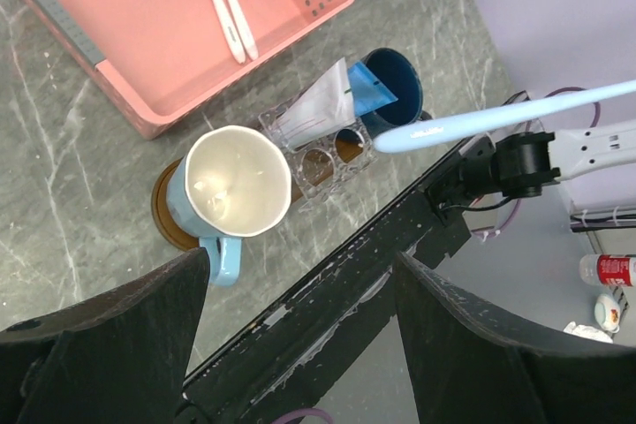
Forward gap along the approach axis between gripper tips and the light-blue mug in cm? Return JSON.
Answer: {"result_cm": 16.6}
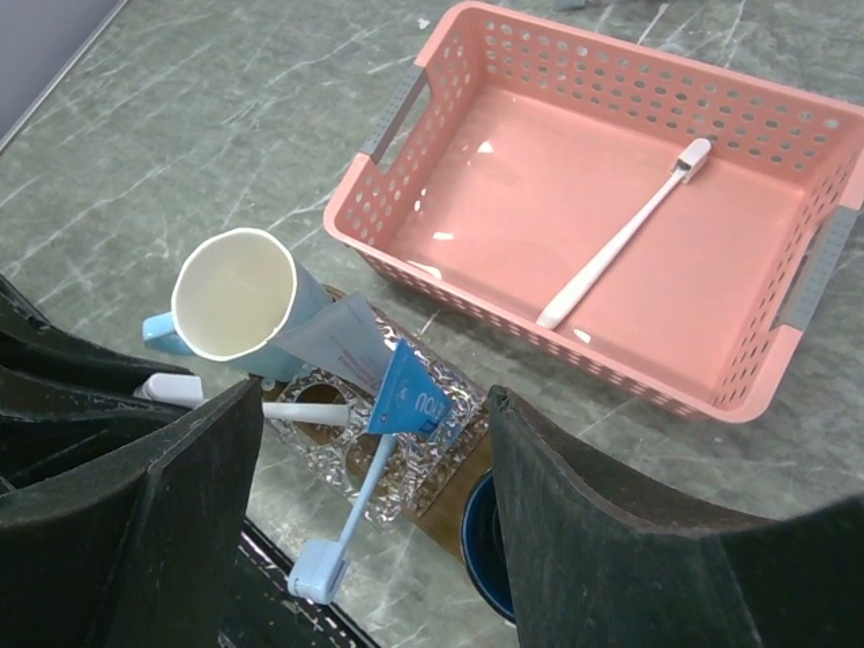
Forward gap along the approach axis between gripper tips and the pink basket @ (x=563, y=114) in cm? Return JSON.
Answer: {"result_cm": 35.7}
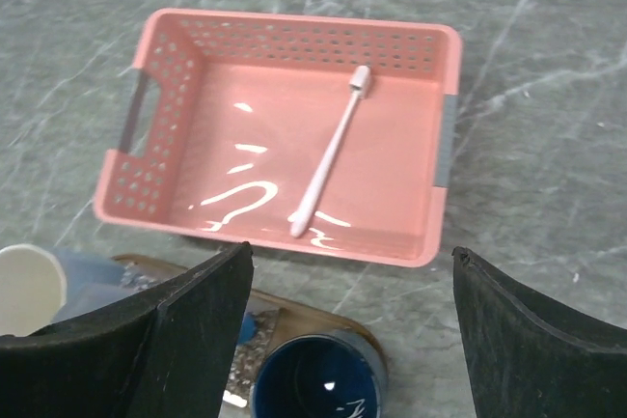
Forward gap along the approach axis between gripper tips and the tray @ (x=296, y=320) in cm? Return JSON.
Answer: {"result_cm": 7.9}
